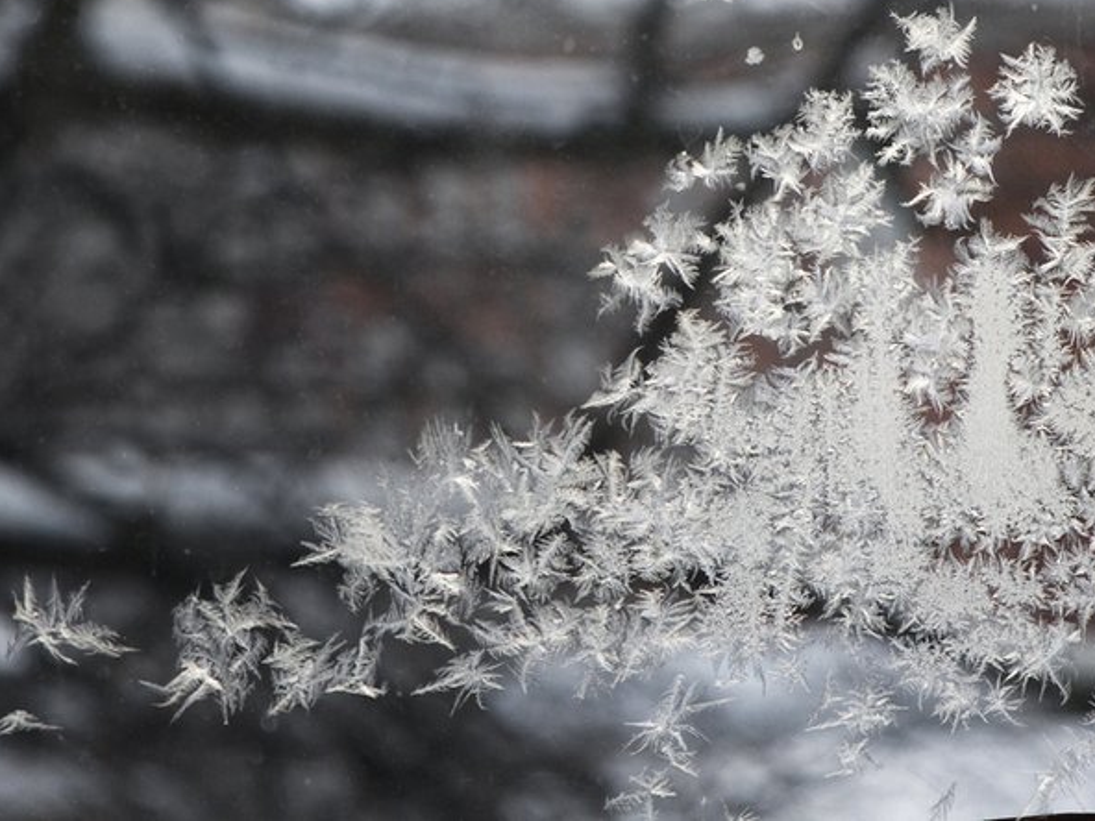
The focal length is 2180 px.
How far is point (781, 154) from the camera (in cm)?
44.2
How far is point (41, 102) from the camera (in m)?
0.416
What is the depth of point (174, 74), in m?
0.422
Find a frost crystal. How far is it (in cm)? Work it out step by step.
Pixel: (61, 625)
Edges: (13, 603), (126, 653)
Size in the image = sqrt((126 - 13)**2 + (653 - 603)**2) = 124 px
Actual size ~ 2.4 cm
Depth = focal length * actual size / size in the image = 2180 * 2.4 / 124 = 42.2 cm
